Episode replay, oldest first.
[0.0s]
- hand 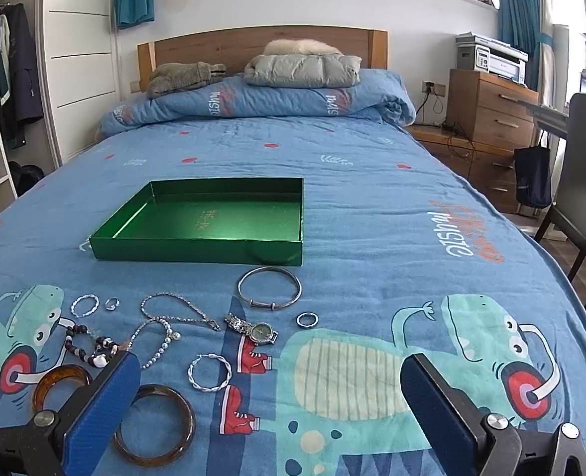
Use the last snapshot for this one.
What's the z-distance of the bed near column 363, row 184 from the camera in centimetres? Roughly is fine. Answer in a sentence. The bed near column 363, row 184 appears at a camera distance of 62 cm.
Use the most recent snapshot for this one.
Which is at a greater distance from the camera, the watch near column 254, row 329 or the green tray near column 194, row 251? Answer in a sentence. Of the watch near column 254, row 329 and the green tray near column 194, row 251, the one farther from the camera is the green tray.
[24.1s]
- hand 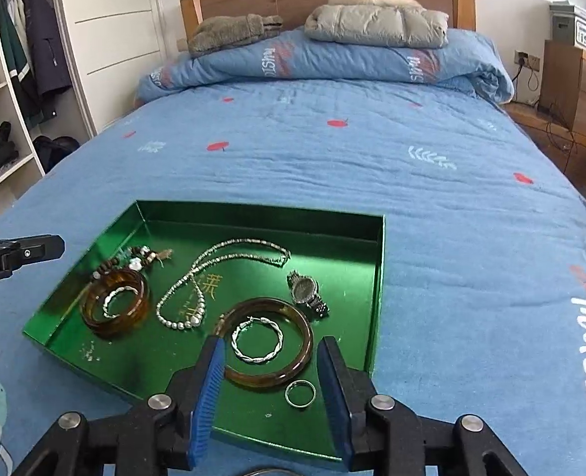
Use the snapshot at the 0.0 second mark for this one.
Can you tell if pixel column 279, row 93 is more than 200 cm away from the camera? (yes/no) No.
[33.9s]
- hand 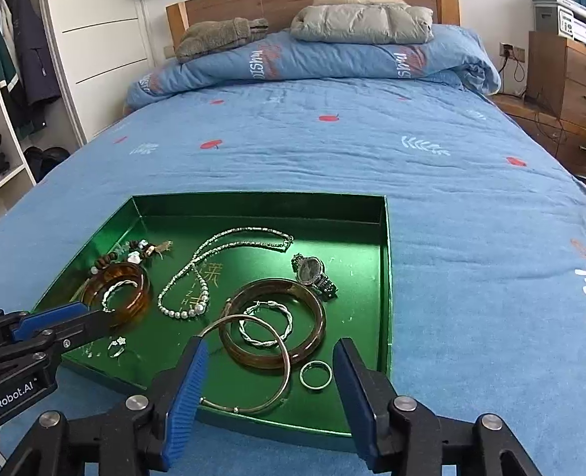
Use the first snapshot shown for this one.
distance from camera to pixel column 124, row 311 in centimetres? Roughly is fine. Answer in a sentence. Looking through the camera, pixel column 124, row 311 is about 30 cm away.
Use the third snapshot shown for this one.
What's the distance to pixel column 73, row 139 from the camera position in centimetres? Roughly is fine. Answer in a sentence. The scene depth at pixel column 73, row 139 is 120 cm.
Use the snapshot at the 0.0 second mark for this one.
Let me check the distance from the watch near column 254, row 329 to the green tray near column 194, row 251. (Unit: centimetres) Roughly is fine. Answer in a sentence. The watch near column 254, row 329 and the green tray near column 194, row 251 are 14 cm apart.
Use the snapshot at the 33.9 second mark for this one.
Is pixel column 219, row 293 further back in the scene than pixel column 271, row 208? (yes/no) No.
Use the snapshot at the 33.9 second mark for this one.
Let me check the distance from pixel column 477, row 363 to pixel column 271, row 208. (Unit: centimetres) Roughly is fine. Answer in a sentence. Taking depth into account, pixel column 477, row 363 and pixel column 271, row 208 are 24 cm apart.
